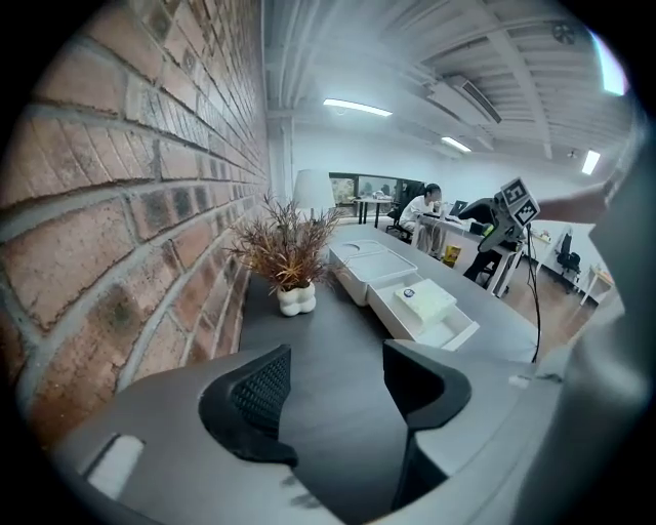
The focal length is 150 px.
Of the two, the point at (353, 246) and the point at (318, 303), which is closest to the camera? The point at (318, 303)
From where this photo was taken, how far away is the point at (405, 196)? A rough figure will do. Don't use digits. Two hundred sixty-four centimetres
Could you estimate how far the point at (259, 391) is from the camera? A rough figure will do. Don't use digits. Seven centimetres
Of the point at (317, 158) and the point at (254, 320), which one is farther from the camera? The point at (317, 158)
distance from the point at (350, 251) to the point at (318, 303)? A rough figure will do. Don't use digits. Twenty-one centimetres
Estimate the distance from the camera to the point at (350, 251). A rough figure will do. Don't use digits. Fifty-four centimetres
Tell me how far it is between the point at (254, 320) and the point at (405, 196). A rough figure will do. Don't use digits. Three hundred thirteen centimetres
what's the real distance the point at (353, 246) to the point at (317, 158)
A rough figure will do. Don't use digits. Three hundred seventy-four centimetres
